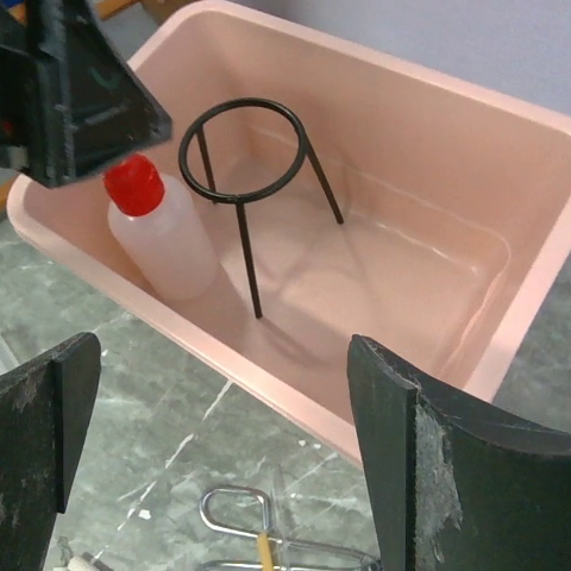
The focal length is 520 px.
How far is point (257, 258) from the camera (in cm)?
43.2
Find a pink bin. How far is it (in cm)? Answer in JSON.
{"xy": [465, 171], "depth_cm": 33.4}
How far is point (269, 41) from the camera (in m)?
0.35
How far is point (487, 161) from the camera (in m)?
0.32
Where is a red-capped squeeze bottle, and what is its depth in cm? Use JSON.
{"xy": [154, 220], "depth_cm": 33.1}
